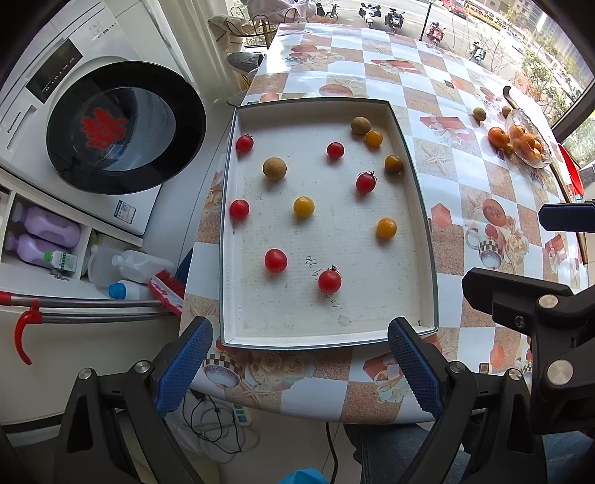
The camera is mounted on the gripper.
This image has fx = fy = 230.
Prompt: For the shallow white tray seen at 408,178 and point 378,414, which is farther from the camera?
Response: shallow white tray seen at 408,178

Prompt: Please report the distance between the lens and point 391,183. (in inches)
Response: 9.9

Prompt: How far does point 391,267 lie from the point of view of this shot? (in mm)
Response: 231

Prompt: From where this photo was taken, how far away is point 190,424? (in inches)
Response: 27.5

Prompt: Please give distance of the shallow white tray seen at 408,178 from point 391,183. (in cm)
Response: 2.4

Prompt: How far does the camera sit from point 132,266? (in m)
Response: 0.626

